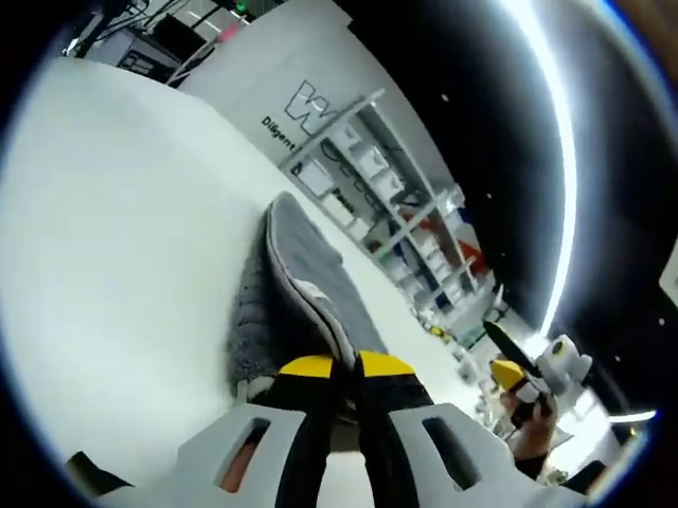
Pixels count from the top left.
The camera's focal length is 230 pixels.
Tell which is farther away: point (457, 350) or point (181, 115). Point (457, 350).
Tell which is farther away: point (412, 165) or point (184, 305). Point (412, 165).
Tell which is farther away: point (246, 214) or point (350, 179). Point (350, 179).
